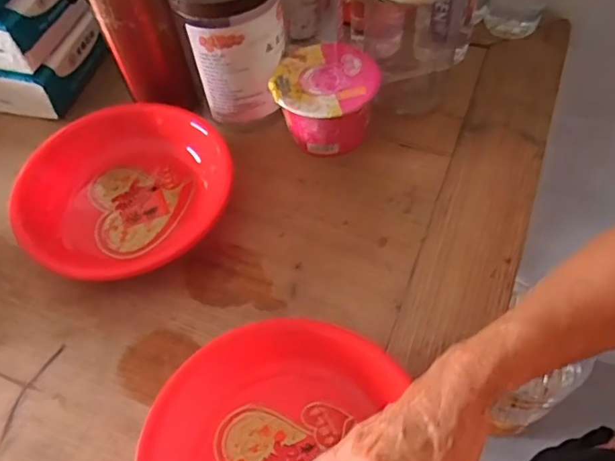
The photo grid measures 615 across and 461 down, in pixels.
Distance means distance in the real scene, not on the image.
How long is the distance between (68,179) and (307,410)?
0.945 ft

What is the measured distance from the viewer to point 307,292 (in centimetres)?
45.8

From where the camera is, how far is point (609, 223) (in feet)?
2.834

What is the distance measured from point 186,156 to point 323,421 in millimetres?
276

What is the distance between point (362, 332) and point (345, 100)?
0.205 m

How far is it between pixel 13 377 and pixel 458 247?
0.385 metres

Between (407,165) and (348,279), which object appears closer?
(348,279)

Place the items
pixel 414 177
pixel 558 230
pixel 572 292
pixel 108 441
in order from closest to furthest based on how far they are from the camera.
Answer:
pixel 572 292 → pixel 108 441 → pixel 414 177 → pixel 558 230

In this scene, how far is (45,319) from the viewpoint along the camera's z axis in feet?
1.513

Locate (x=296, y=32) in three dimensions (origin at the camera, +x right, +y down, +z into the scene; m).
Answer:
(-0.012, -0.213, 0.582)

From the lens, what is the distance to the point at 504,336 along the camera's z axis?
307mm

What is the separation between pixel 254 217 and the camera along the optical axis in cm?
50.3

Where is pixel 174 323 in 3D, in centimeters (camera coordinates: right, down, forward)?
(-11.1, 7.7, 45.0)

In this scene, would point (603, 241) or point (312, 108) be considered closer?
point (603, 241)

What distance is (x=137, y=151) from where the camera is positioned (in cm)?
51.9

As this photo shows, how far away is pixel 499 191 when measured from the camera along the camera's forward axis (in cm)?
50.4

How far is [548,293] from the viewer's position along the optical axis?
0.317m

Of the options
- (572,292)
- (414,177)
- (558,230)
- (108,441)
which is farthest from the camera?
(558,230)

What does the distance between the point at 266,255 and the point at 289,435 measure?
157 mm

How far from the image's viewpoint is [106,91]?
65.0 cm

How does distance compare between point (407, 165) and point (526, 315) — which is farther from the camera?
point (407, 165)

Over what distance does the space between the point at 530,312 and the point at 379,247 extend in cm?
18.4

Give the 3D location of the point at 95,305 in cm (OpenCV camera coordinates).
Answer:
(-18.4, 6.5, 47.0)
